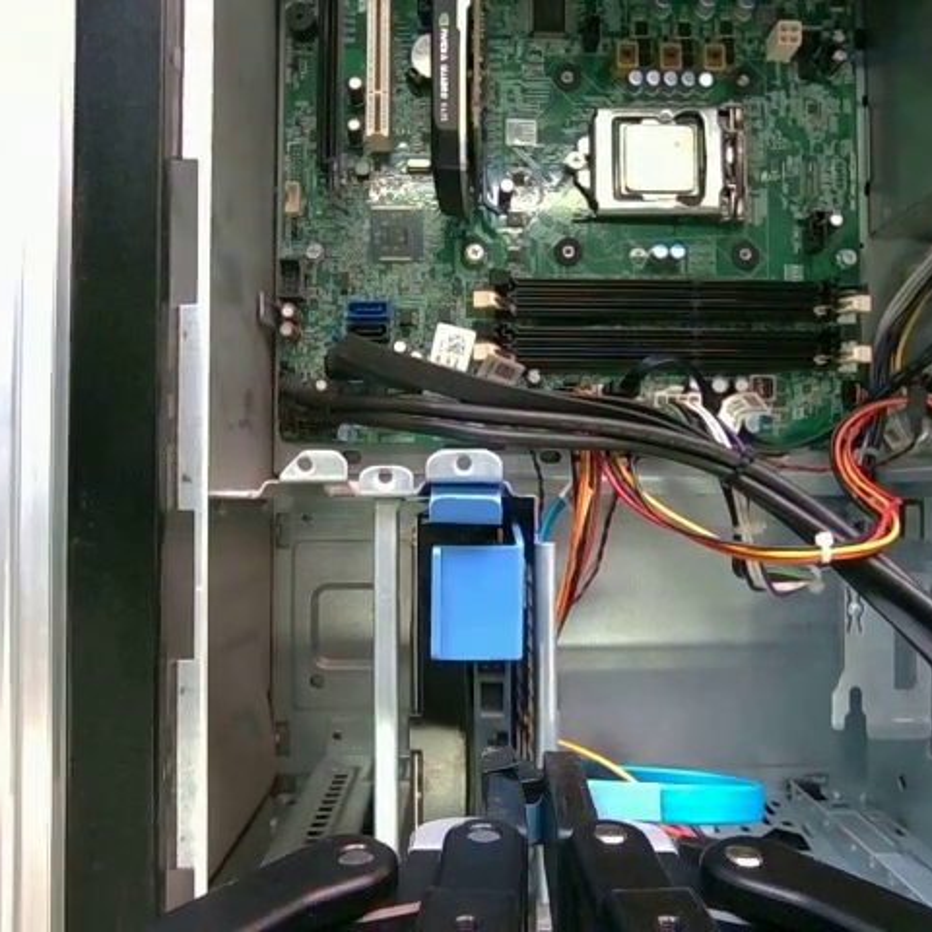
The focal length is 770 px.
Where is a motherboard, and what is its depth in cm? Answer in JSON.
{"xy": [540, 193], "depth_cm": 32.2}
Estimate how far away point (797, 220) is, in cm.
32.6
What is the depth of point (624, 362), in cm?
31.4
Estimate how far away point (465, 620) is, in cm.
17.5
